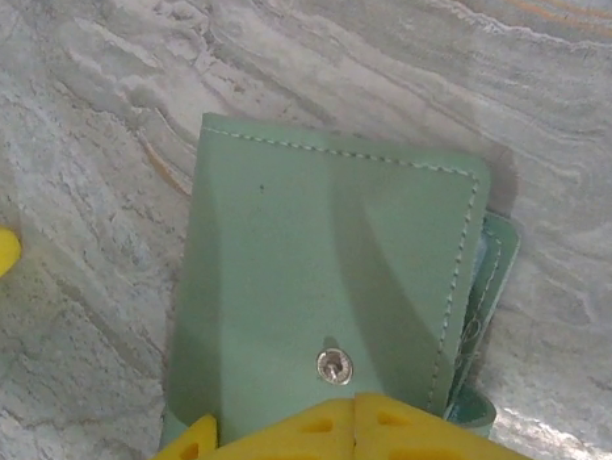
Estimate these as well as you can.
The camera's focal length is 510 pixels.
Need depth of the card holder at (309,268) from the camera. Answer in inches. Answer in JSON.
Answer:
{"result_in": 4.6}
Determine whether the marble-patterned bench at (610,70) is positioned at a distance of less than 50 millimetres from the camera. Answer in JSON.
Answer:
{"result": false}
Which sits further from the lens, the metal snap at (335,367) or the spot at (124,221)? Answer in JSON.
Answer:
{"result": "spot at (124,221)"}
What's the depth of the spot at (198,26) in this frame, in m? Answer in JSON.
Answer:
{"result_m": 0.141}
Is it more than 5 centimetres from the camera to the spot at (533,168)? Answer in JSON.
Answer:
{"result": true}
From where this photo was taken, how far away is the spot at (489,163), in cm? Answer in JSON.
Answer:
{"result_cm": 11.4}
